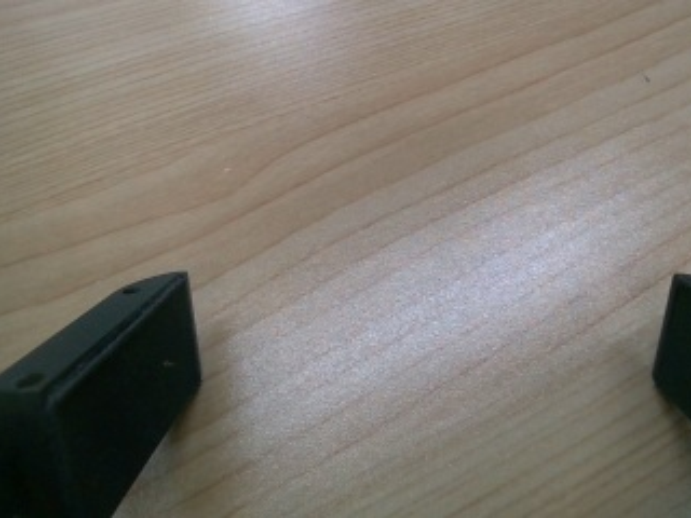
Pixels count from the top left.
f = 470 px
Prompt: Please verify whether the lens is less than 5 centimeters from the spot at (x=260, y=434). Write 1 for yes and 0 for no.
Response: 0

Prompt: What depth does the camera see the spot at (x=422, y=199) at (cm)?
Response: It's 11.5 centimeters away.

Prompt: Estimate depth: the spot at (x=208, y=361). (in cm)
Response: Depth: 10.1 centimeters.

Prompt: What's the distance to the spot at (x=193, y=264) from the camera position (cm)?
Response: Its depth is about 11.2 centimeters.

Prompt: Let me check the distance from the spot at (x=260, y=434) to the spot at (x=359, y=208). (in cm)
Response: Just about 5.6 centimeters.

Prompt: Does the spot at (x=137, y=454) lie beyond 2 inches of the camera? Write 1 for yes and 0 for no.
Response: 1

